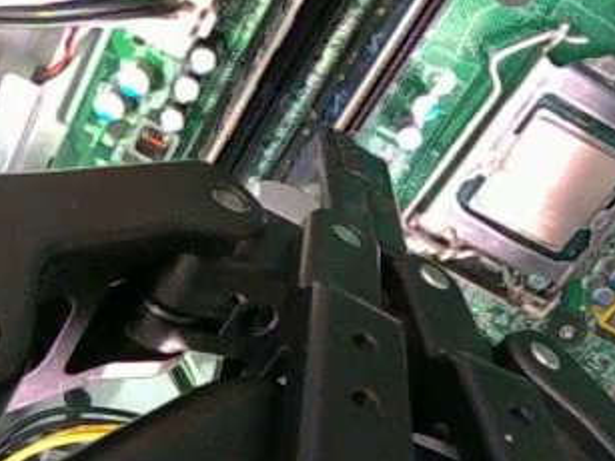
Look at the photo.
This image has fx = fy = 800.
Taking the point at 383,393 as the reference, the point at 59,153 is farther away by 5.2 inches.
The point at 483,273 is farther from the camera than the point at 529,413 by 5.2 inches.
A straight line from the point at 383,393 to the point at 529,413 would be 0.9 inches long.
